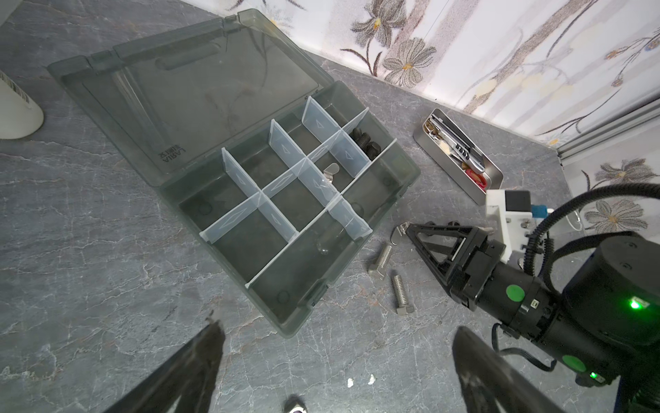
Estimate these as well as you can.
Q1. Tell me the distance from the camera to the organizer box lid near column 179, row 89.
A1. 32.2 centimetres

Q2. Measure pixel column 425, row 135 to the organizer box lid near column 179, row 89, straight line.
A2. 40.9 centimetres

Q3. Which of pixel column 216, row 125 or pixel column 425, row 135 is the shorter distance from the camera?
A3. pixel column 216, row 125

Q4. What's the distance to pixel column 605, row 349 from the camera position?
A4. 18.9 centimetres

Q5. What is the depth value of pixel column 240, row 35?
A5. 39.1 centimetres

